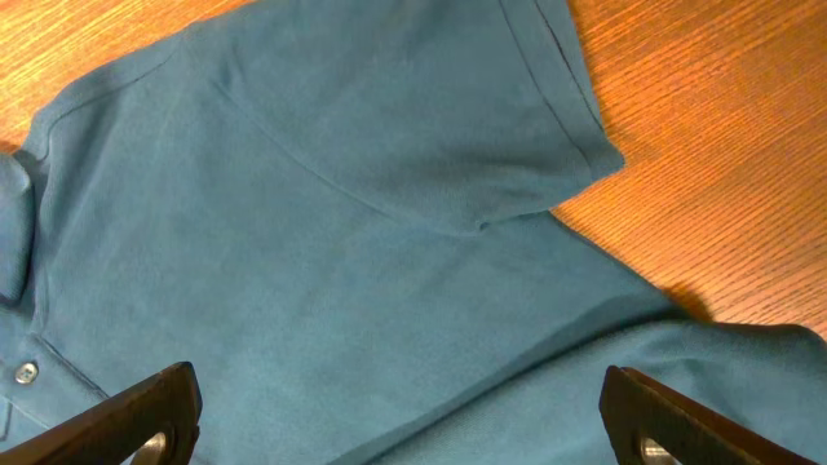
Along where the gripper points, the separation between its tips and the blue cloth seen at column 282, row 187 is 6.5 in.
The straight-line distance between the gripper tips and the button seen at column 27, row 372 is 11.4 in.
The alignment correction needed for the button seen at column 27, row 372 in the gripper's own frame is 9.3 in to the left and 4.5 in down.
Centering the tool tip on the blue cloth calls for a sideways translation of 3.0 in to the left.
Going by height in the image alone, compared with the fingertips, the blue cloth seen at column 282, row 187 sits higher.
